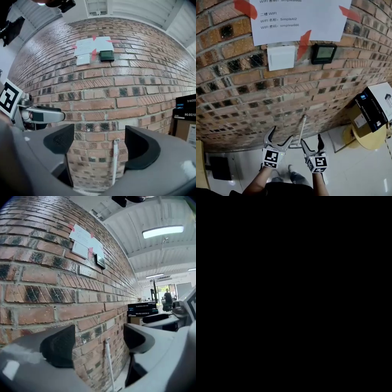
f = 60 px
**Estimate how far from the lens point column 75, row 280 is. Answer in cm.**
22.3 centimetres

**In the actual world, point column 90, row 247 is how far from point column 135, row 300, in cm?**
165.3 centimetres

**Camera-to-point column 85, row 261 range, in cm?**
27.6 centimetres

